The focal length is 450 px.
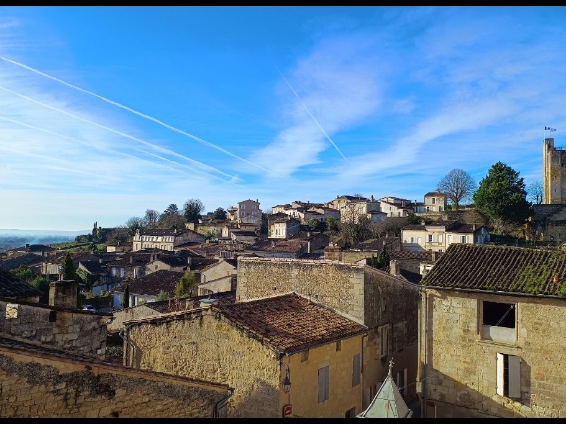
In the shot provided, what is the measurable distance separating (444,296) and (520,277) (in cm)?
230

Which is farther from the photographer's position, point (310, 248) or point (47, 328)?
point (310, 248)

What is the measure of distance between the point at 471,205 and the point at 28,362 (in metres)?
75.1

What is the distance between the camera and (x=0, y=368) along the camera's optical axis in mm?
6960

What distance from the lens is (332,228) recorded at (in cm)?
7768

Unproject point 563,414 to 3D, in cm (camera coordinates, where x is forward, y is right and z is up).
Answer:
(1245, 772, -560)

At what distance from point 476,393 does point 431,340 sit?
6.32ft

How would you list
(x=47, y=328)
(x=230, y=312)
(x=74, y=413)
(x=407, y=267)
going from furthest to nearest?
(x=407, y=267), (x=230, y=312), (x=47, y=328), (x=74, y=413)

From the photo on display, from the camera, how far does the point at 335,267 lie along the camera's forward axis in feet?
49.0

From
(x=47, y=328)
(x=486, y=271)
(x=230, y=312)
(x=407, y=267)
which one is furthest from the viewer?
(x=407, y=267)

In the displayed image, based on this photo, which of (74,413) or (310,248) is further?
(310,248)

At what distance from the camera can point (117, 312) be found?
23943 millimetres

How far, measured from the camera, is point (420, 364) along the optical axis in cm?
1457

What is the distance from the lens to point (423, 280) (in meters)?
14.7

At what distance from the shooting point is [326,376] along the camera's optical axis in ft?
40.6

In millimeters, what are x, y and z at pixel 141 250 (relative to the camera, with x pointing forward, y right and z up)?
(71390, -22258, -6095)

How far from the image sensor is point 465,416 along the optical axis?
1365 cm

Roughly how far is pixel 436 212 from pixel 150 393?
7191 centimetres

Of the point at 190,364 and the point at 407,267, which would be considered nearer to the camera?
the point at 190,364

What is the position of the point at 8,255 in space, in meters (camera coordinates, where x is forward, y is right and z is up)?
(71.22, -43.23, -6.86)

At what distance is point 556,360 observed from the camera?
1261 cm

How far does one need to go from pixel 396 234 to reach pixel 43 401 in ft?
206

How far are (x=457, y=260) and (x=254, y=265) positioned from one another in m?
7.25
